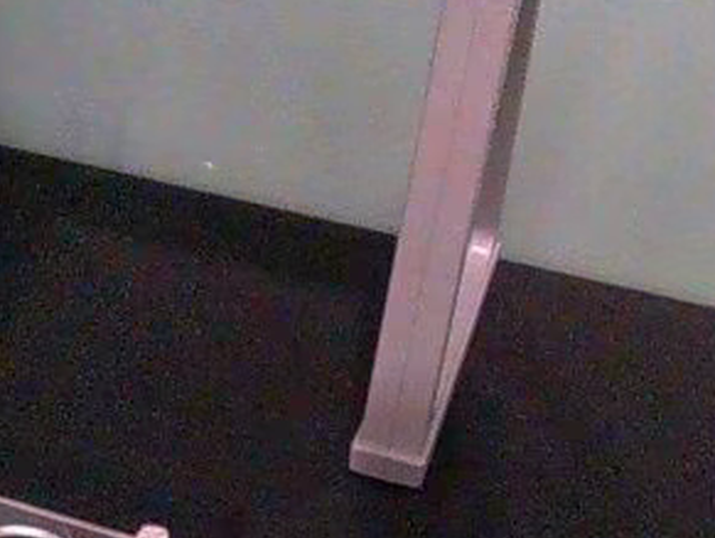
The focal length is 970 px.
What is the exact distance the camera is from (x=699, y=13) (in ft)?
1.313

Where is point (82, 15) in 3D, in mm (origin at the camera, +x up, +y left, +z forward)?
(120, 131, 474)

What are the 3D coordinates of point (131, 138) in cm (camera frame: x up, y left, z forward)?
(6.5, 11.4, 49.9)

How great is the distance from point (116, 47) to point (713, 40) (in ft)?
0.904

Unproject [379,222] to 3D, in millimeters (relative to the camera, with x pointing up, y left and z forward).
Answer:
(23, -12, 487)

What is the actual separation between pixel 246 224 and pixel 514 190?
0.128 m

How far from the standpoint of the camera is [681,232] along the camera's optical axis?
0.445 m

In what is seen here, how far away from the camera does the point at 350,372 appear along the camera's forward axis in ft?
1.222

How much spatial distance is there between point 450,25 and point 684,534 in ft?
0.598

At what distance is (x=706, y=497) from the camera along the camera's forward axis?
1.092 ft

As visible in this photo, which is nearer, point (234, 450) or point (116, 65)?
point (234, 450)

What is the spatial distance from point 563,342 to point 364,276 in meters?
0.094

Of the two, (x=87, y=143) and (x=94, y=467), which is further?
(x=87, y=143)

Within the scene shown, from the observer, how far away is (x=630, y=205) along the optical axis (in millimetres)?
445

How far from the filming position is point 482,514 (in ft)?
1.027

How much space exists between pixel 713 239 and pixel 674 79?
79 millimetres

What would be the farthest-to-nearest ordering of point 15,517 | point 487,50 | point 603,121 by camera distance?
point 603,121 > point 487,50 > point 15,517

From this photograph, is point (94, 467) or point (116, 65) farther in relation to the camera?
point (116, 65)

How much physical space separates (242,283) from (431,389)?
0.136 metres

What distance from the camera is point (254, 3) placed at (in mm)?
450

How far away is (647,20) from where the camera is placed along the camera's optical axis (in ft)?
1.334

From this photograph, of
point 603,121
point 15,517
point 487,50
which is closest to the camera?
point 15,517

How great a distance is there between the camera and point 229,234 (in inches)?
17.97
